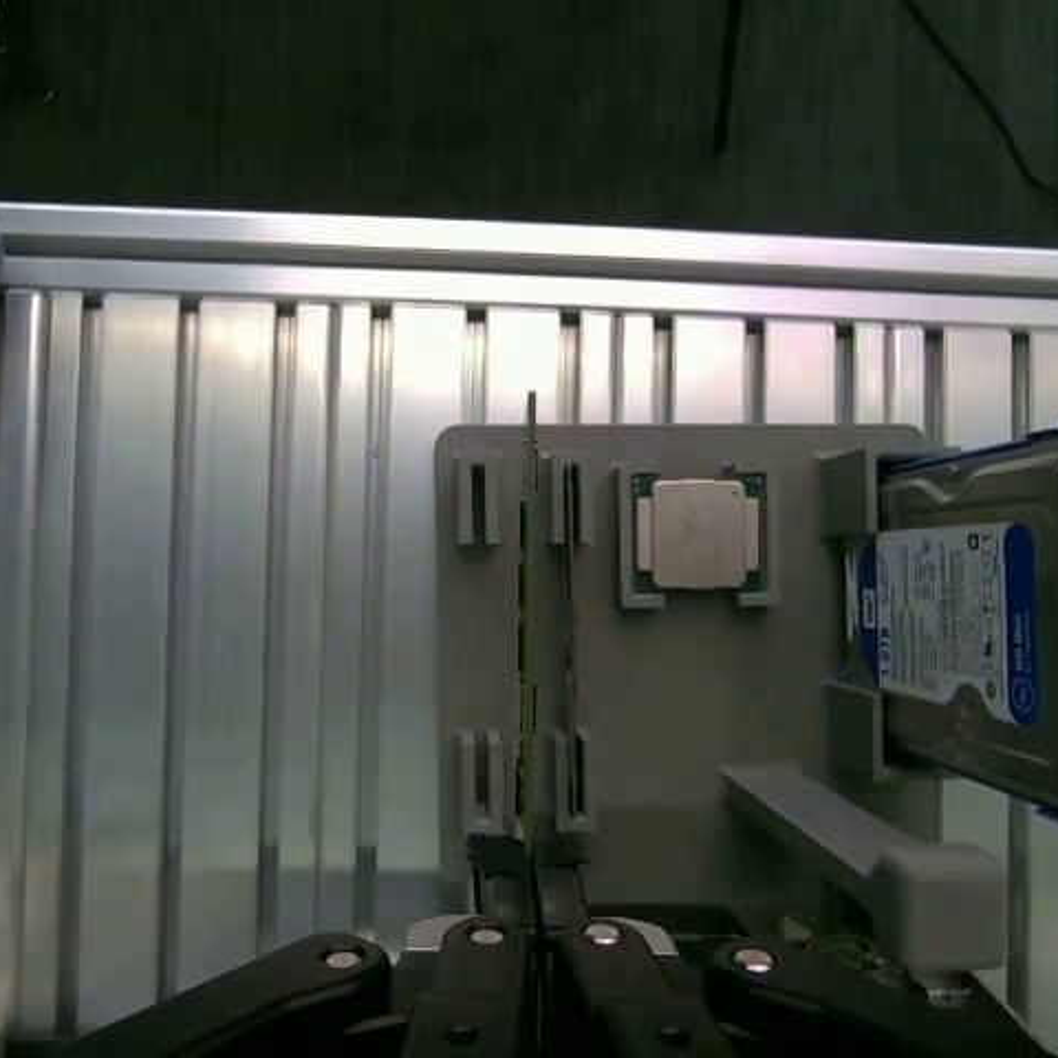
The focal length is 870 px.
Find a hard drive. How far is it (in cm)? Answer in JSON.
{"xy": [1021, 629], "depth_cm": 24.9}
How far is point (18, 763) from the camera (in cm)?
34.8
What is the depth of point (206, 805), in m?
0.35
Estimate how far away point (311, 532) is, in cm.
35.9
